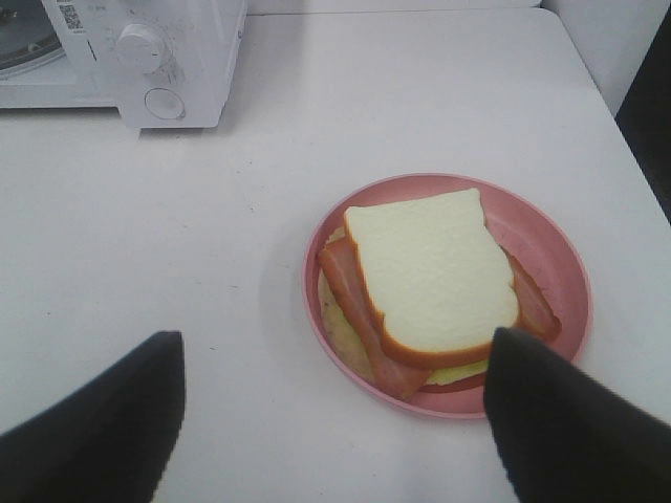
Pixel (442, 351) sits 33 centimeters from the camera.
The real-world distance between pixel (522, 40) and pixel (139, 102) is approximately 45 centimeters.
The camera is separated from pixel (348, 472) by 33 centimeters.
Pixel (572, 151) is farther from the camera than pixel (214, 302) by 11 centimeters.
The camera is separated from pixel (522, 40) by 65 centimeters.
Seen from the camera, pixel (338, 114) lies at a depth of 56 centimeters.
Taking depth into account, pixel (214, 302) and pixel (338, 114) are 25 centimeters apart.
